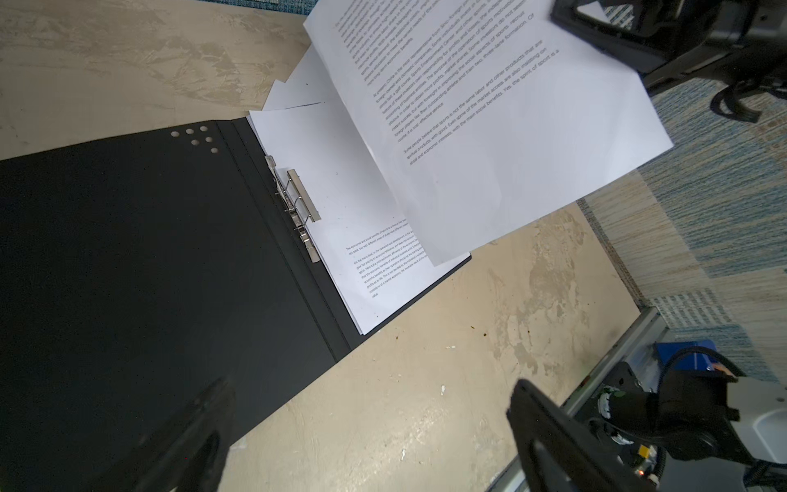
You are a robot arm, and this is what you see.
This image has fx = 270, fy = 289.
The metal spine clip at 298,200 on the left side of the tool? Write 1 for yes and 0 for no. 1
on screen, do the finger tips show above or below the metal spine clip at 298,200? below
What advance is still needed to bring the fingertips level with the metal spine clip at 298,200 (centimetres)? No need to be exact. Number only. 26
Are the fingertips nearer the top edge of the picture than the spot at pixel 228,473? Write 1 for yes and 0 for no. 1
